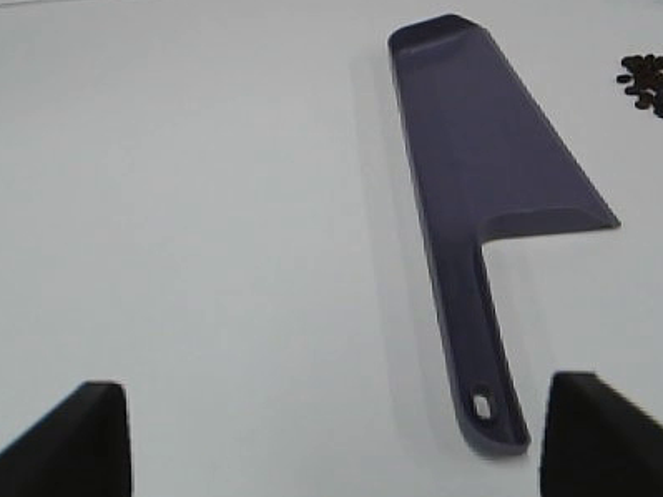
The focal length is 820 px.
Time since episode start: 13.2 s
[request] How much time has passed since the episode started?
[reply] 13.2 s
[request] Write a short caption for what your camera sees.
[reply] Dark dustpan and brown beans on a white surface
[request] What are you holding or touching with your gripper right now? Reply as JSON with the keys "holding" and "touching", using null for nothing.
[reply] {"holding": null, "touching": null}
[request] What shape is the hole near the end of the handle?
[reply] A rounded oblong
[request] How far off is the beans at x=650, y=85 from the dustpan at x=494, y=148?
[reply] Roughly 12 cm in a straight line.
